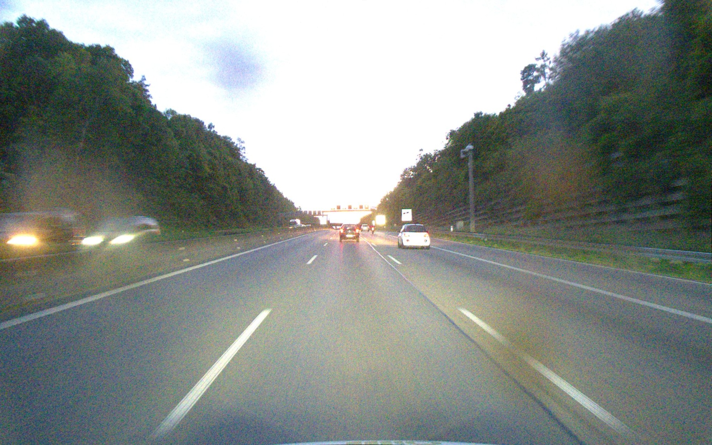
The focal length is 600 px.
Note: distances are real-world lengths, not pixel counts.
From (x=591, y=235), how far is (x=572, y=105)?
2097 cm

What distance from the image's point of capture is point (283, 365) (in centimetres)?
641

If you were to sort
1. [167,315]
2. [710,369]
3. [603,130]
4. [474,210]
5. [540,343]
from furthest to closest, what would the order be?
1. [474,210]
2. [603,130]
3. [167,315]
4. [540,343]
5. [710,369]

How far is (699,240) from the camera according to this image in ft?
69.5

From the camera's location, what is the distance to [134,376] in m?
6.03

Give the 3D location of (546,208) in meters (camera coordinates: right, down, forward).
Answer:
(13.45, -0.70, 43.57)

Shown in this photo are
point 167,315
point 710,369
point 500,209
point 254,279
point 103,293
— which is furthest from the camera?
point 500,209

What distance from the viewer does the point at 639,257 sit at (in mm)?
22215

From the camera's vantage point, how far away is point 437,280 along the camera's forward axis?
15947 millimetres

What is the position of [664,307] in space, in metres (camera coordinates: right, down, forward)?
(5.54, 1.55, 10.97)

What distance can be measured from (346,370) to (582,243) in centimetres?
2271

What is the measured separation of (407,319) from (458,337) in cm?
167

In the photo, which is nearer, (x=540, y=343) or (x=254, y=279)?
(x=540, y=343)

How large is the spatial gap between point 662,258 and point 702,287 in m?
8.19

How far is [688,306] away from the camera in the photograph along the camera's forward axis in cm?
1122

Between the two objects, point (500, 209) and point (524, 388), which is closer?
point (524, 388)

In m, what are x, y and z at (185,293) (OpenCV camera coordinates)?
(-3.79, 1.54, 12.85)

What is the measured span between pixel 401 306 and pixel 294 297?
2491 millimetres

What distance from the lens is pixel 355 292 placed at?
13.2 meters

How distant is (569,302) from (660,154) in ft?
71.4

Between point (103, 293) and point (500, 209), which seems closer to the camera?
point (103, 293)

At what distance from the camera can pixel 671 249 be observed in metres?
22.7

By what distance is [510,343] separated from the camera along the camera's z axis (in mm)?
7659
